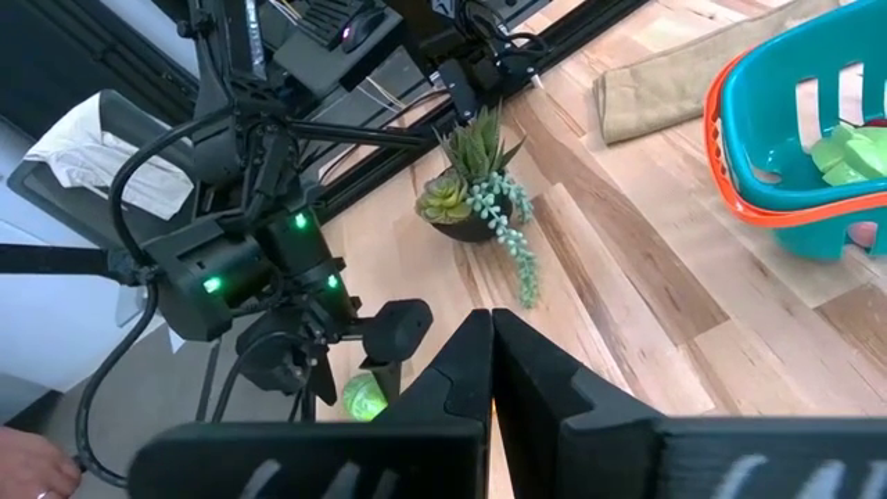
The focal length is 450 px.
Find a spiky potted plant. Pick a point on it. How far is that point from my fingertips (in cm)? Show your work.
Where the fingertips would meet: pixel (497, 327), depth ≈ 10.9 cm
Spiky potted plant: pixel (469, 200), depth ≈ 46.8 cm
Forward = object depth - fingertip depth = 46.8 - 10.9 = 35.9 cm
Right of the fingertips ≈ 0.6 cm
Down from the fingertips ≈ -7.1 cm
Total distance = √(forward² + right² + down²) = √(35.9² + 0.6² + (-7.1)²) = 36.6 cm
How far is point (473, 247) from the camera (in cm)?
52.4
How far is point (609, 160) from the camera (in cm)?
48.6
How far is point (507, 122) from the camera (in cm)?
62.7
